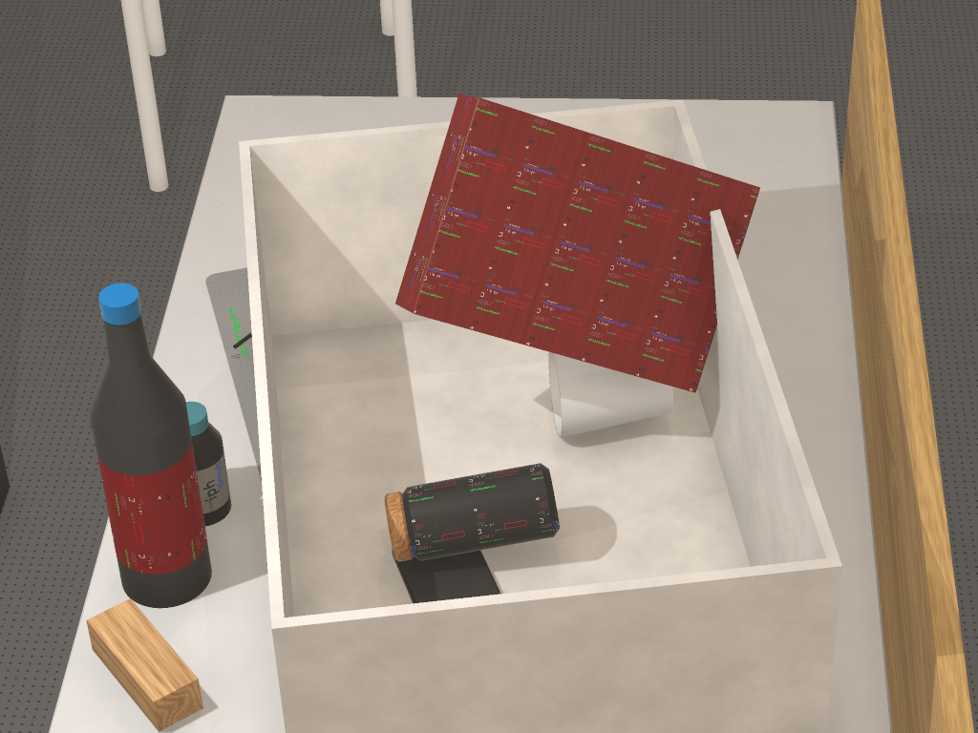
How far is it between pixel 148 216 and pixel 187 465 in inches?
62.20

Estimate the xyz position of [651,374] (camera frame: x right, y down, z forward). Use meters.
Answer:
(0.138, 0.007, 1.930)

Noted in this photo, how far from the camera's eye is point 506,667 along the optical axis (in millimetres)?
1619

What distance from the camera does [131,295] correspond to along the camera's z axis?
1727mm

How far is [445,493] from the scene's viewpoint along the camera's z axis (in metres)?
1.874

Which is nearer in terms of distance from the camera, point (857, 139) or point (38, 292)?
point (857, 139)

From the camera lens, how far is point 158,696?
69.67 inches

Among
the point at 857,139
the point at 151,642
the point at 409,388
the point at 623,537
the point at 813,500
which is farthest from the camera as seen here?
the point at 857,139

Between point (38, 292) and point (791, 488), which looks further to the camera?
point (38, 292)

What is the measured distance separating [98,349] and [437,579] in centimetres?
133.4

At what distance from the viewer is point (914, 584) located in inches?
70.02

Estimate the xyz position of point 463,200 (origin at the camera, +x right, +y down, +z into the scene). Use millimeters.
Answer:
(-21, -135, 1851)

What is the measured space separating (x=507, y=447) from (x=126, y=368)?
0.407m

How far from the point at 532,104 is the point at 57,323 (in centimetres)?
98.4

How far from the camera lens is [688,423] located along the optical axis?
2.042 m

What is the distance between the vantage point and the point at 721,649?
163.5 cm

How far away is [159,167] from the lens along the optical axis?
3.371 meters

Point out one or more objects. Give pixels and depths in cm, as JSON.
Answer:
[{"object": "jar", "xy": [472, 513], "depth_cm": 186.6}, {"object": "cup", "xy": [601, 396], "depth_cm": 198.5}]
